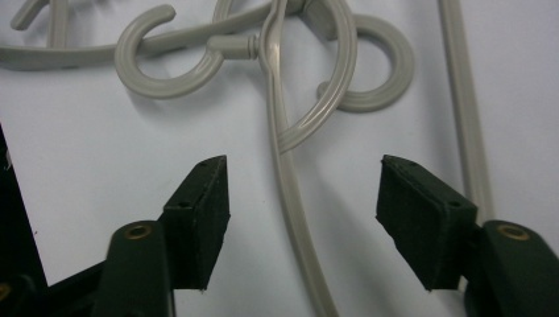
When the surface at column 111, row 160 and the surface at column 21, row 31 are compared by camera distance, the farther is the surface at column 21, row 31.
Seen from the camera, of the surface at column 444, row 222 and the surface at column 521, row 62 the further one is the surface at column 521, row 62.
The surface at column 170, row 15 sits seven inches from the camera.
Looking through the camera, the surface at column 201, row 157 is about six inches away.
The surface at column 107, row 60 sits seven inches from the camera.
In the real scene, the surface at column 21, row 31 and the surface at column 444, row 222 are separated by ten inches, point to point.
